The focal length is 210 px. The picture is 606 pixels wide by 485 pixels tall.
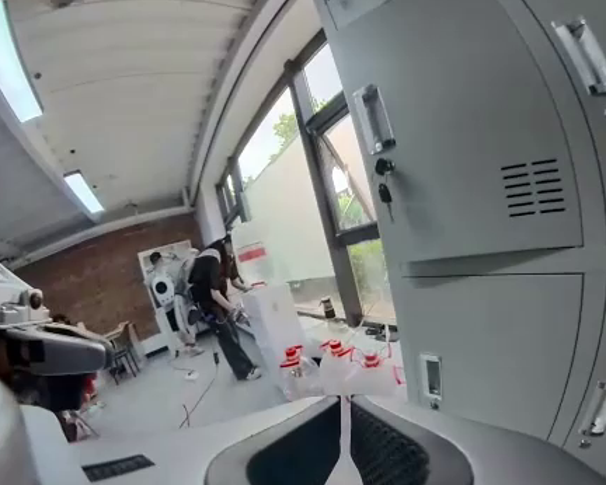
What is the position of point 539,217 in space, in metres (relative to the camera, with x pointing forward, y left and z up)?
(0.148, -0.249, 0.044)

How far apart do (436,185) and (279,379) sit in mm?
1610

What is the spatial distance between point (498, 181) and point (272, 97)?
2272 mm

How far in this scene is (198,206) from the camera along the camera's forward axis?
12.555ft

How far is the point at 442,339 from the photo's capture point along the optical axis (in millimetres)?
268

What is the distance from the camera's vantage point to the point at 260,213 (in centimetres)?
259.5

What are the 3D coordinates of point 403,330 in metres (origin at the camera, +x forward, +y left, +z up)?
(0.336, -0.182, -0.158)

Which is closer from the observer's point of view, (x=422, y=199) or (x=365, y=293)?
(x=422, y=199)

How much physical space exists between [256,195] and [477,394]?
8.748ft

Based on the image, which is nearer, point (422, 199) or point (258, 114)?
point (422, 199)

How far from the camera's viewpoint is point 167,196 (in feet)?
12.699

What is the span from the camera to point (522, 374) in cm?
15.6

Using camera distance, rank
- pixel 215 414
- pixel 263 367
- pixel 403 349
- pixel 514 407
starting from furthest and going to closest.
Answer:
pixel 263 367 → pixel 215 414 → pixel 403 349 → pixel 514 407

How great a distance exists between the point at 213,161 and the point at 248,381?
2.778 metres

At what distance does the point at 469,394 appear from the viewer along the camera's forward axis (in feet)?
0.735

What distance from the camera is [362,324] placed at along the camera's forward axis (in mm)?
1416

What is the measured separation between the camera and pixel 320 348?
1099mm

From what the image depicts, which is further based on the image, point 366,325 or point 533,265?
point 366,325

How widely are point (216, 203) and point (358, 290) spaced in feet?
9.681

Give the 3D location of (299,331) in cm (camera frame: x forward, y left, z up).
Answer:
(148.1, 4.2, -64.9)

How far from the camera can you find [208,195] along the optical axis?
354.0cm

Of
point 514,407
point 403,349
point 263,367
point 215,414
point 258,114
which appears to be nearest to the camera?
point 514,407

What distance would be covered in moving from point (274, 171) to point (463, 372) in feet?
7.202
